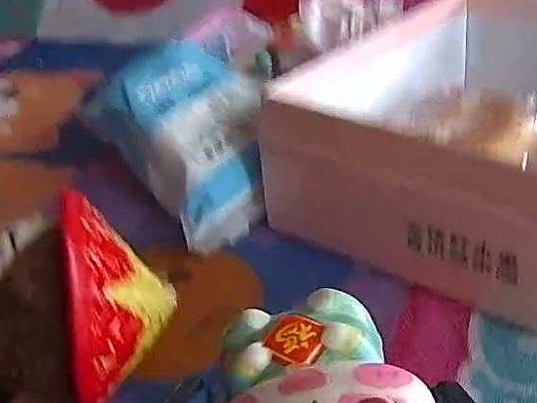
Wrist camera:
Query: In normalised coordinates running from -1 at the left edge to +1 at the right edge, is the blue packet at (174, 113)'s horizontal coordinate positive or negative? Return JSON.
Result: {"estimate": "negative"}
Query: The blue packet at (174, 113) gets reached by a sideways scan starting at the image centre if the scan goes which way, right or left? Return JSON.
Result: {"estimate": "left"}
